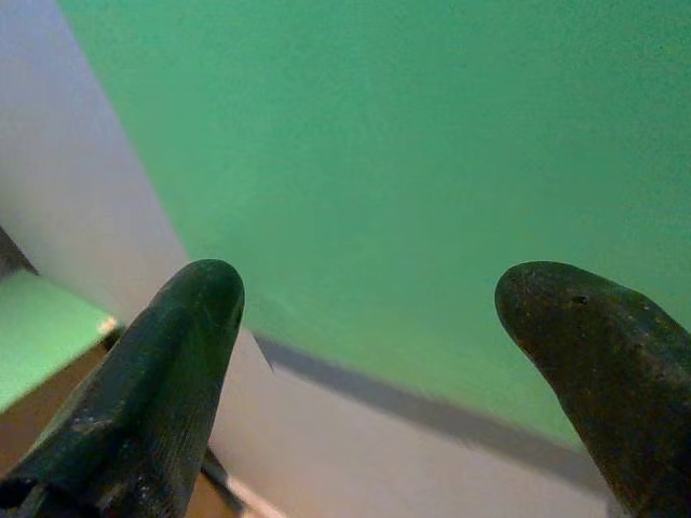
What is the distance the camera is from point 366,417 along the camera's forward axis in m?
0.290

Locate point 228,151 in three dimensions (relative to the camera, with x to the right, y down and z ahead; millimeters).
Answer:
(-54, -47, 200)

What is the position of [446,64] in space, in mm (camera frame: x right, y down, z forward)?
(28, -52, 120)

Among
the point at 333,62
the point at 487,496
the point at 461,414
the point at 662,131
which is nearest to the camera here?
the point at 662,131

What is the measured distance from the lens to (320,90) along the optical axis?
150 mm

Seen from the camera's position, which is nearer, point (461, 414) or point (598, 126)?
point (598, 126)

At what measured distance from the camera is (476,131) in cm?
12.5

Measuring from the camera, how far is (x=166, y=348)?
6.6 cm

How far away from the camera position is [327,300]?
0.716 feet

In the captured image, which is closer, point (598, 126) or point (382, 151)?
point (598, 126)

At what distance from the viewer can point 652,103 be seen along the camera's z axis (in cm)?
9.7

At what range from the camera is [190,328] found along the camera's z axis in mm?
72

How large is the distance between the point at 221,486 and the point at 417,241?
33.42 inches

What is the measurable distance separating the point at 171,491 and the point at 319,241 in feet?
0.457

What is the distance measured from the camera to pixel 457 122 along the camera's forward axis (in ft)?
0.416

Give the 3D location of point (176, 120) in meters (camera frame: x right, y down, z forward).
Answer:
(-0.083, -0.065, 0.213)

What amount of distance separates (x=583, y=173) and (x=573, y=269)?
0.040 m

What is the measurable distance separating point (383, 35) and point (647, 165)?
3.04 inches

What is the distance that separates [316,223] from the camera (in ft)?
0.623

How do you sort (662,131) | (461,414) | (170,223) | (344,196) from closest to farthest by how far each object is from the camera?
(662,131) < (344,196) < (461,414) < (170,223)

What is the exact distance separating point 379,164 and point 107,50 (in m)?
0.161

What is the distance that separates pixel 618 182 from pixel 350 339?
0.148 m

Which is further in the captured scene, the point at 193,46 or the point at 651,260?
the point at 193,46
